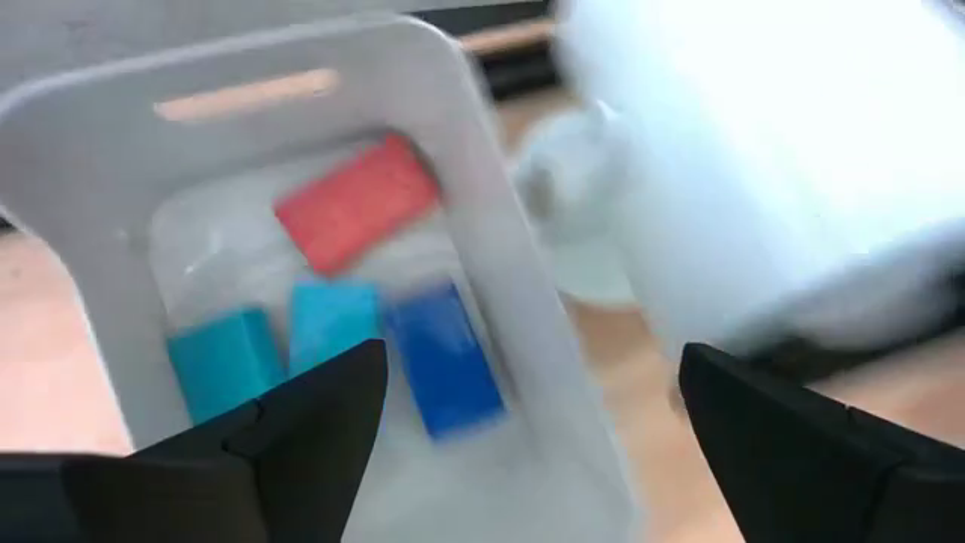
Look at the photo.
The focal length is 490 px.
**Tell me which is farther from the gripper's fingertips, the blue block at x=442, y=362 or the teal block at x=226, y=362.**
the teal block

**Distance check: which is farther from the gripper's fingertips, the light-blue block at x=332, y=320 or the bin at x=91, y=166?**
the bin

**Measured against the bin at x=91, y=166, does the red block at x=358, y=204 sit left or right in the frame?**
right

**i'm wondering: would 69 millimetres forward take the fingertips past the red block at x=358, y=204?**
no

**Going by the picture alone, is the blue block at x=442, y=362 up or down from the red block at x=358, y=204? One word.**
down

